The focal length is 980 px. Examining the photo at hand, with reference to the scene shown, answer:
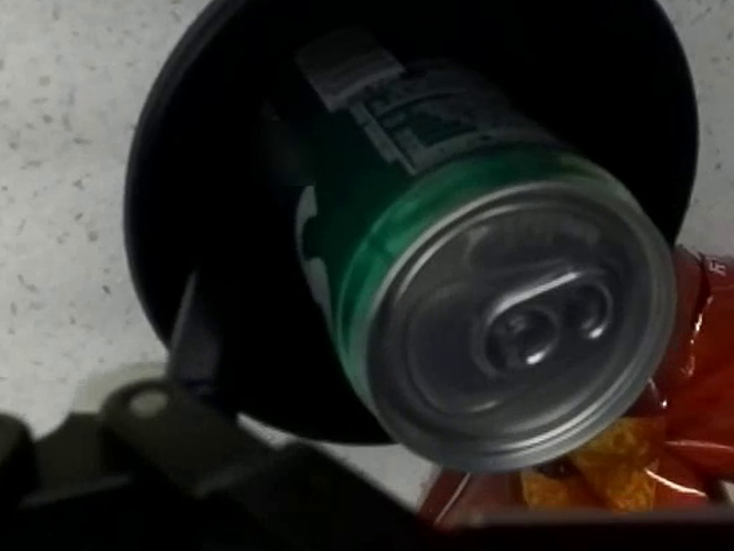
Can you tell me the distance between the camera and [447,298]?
0.504 ft

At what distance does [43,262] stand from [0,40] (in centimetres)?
6.1

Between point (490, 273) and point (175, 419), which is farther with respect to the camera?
point (490, 273)

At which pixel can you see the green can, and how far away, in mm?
(463, 269), 152 mm

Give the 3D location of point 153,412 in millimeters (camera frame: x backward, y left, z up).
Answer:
(-115, 25, -16)

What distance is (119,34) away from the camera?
230 mm

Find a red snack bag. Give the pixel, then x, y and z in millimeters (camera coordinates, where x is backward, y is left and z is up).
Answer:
(733, 377), at (-281, -101, -28)

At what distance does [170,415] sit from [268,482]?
0.02 metres

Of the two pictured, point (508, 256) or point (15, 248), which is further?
point (15, 248)

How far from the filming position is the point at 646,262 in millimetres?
162

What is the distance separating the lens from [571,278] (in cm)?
15.7

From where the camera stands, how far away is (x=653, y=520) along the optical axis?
103 mm

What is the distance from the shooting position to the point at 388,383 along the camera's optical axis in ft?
0.52

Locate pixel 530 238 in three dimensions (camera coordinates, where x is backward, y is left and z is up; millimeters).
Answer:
(-153, -25, 6)

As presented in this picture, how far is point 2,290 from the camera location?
0.845ft

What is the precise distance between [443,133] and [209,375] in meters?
0.06

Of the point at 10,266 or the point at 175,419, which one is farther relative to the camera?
the point at 10,266

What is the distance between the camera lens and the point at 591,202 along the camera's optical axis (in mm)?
153

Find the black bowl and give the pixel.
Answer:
[571, 28]
